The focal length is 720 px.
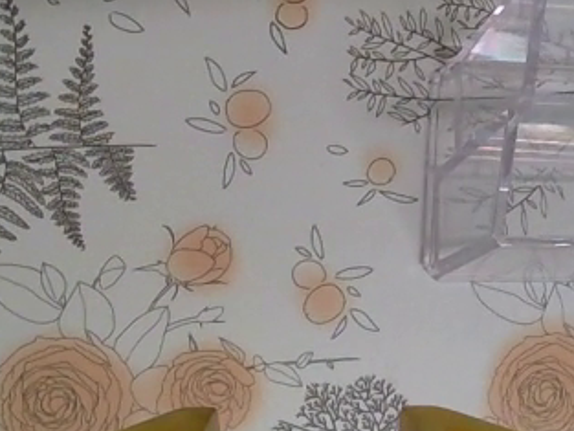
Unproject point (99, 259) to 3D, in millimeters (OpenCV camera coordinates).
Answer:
(-53, 12, 203)

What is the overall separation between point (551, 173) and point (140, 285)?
127 mm

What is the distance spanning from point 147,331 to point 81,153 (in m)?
0.054

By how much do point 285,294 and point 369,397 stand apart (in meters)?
0.041

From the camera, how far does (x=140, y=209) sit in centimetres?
20.3

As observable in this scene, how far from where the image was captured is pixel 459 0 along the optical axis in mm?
207

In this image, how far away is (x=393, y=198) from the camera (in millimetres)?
212

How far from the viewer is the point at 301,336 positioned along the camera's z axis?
21.3 centimetres

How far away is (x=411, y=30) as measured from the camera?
0.206 m

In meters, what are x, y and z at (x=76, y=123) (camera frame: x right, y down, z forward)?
(-0.058, -0.026, 0.198)

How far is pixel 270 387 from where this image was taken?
0.700ft

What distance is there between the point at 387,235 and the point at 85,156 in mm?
90

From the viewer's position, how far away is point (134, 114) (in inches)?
7.84

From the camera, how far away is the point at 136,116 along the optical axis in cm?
19.9

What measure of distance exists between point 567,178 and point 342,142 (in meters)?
0.072

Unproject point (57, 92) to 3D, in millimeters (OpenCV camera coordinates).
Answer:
(-63, -34, 196)

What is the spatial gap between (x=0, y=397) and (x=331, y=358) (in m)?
0.094

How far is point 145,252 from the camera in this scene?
20.4 centimetres
